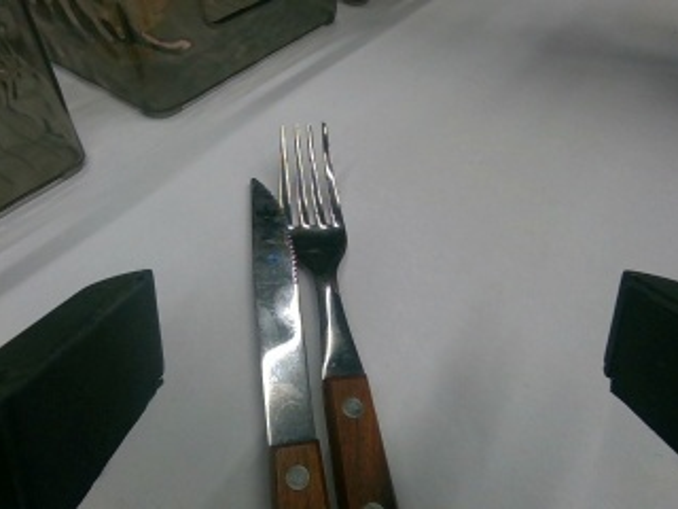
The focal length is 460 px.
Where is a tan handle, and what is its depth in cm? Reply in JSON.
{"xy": [365, 486], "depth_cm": 11.5}
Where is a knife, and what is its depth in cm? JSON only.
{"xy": [295, 454], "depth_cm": 11.8}
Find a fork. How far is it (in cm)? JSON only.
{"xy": [314, 219], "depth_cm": 18.2}
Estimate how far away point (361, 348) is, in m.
0.150
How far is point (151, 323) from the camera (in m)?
0.082
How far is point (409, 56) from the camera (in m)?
0.278
